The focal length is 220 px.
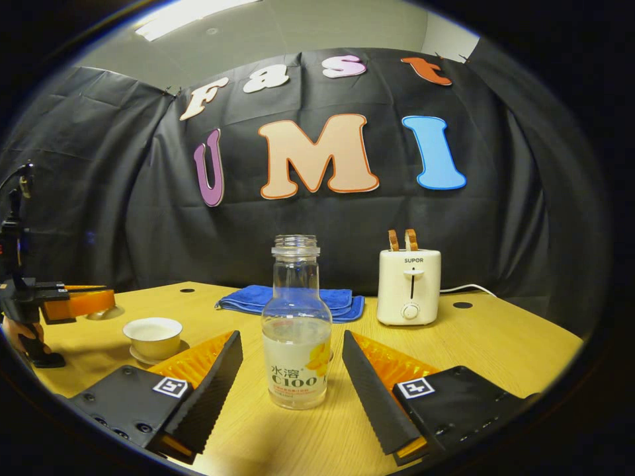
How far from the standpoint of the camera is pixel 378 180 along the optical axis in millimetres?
586

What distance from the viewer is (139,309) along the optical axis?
1.182 feet

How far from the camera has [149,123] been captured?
29.82 inches

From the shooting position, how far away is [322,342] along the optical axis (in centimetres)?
14.6

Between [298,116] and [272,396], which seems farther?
[298,116]

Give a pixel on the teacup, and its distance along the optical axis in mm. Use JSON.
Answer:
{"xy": [152, 337], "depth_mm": 184}

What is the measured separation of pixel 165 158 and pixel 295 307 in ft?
3.63

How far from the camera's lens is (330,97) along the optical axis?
0.62 m

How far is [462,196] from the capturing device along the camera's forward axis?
1.701 feet

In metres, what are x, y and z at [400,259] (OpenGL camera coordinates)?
(0.154, -0.044, -0.368)

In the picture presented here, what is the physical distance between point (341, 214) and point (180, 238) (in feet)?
2.23

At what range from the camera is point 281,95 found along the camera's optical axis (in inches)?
26.27

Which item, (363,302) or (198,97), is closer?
(363,302)

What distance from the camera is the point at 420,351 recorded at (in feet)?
0.84

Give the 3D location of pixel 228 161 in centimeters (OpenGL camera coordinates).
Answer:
(-33.1, 33.4, -70.3)

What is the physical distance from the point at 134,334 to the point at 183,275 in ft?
2.27

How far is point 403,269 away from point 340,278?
0.29 meters

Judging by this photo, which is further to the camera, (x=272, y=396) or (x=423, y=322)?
(x=423, y=322)
